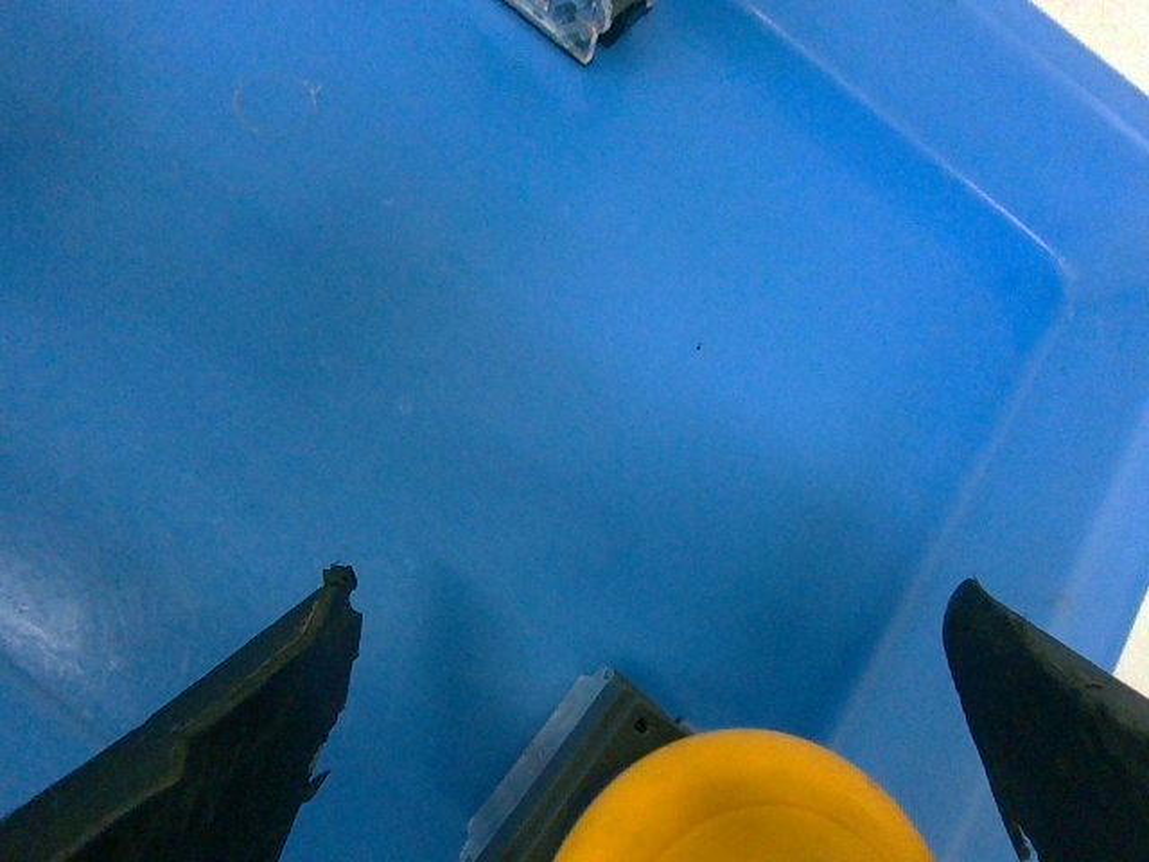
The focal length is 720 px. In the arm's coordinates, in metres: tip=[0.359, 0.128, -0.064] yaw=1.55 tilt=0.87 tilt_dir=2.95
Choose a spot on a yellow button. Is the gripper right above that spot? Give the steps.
Yellow button: pixel (745, 798)
Going straight down, the gripper lands at: (599, 633)
Offset right in the picture ≈ 0.001 m
Offset up in the picture ≈ -0.020 m
Picture right, in the arm's axes = (cos(yaw), sin(yaw)) = (cos(1.55), sin(1.55)) = (0.021, 1.000)
Picture up, in the arm's axes = (-sin(yaw), cos(yaw)) = (-1.000, 0.021)
Move = offset right * picture right + offset up * picture up = 0.001 * (0.021, 1.000) + (-0.020) * (-1.000, 0.021) = (0.020, 0.001) m
New position = tip + move = (0.359, 0.128) + (0.020, 0.001) = (0.379, 0.129) m
Length of the move = sqrt(0.020^2 + 0.001^2) = 0.02002 m
Lined up (within 0.02 m)? 0.02002 >= 0.02, so no
